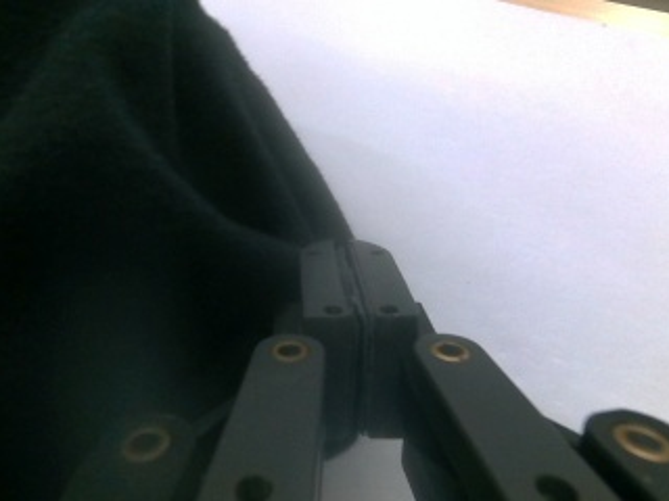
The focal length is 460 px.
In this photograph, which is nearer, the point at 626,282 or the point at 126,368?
the point at 126,368

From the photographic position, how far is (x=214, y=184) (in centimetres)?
13.2

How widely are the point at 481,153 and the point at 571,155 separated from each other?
1.54 inches

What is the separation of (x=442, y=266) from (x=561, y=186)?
0.070 metres

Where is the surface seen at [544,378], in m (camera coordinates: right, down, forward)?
(0.061, 0.037, 0.136)

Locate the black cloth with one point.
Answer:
[47,259]

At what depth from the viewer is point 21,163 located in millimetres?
83

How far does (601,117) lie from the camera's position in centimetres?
22.5

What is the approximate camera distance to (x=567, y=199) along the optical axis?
0.613 feet

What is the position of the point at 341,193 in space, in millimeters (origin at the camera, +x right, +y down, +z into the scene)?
(3, -23, 181)

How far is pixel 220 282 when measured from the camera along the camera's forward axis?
108mm

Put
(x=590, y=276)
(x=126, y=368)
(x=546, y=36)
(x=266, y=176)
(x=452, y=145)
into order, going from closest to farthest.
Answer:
(x=126, y=368) → (x=266, y=176) → (x=590, y=276) → (x=452, y=145) → (x=546, y=36)

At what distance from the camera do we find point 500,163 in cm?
19.9

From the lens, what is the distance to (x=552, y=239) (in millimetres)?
172

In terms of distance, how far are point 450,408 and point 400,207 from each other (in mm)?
124

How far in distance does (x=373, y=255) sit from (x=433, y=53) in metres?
0.196

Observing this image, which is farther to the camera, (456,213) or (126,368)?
(456,213)

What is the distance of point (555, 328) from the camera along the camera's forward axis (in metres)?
0.148
